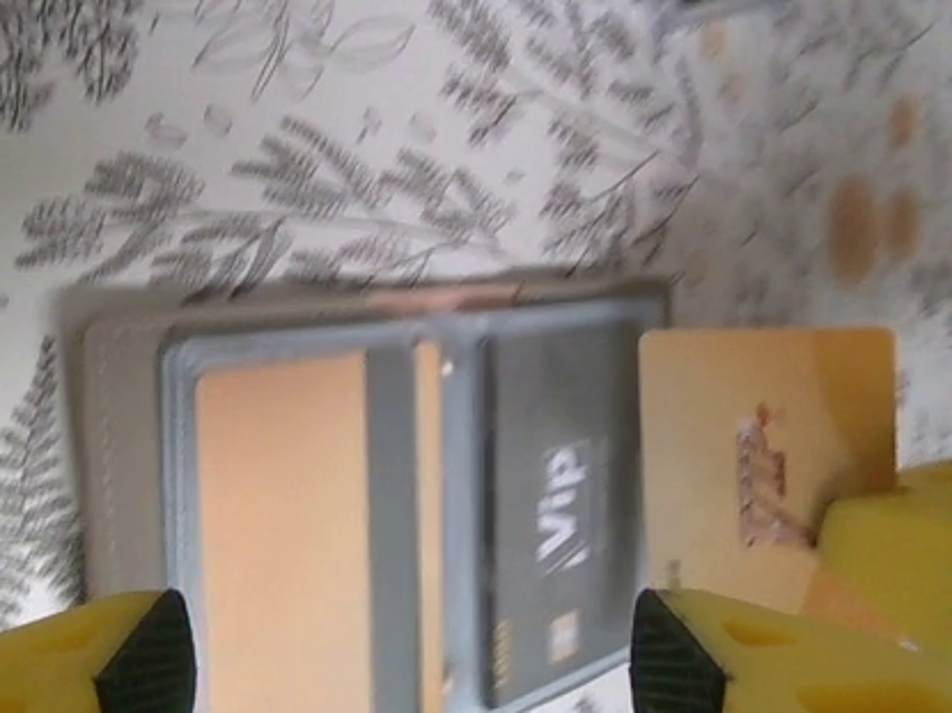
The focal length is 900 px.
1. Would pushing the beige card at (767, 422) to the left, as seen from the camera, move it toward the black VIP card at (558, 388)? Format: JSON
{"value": "yes"}
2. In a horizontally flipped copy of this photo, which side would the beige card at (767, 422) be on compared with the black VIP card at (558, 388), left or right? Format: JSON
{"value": "left"}
